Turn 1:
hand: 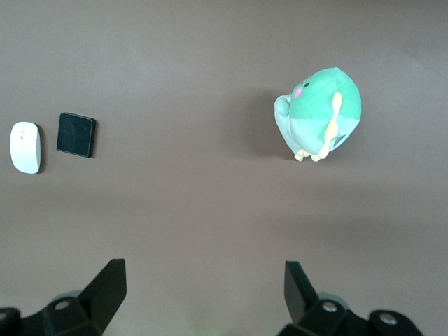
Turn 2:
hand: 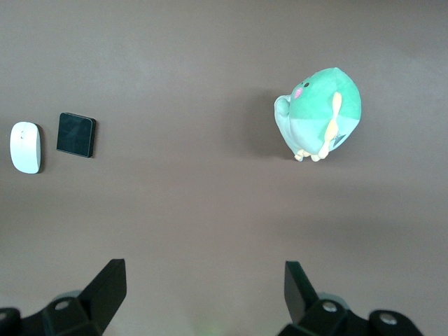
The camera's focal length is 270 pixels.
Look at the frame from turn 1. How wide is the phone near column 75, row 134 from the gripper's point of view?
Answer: 78 millimeters
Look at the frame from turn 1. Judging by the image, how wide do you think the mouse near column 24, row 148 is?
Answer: 62 millimeters
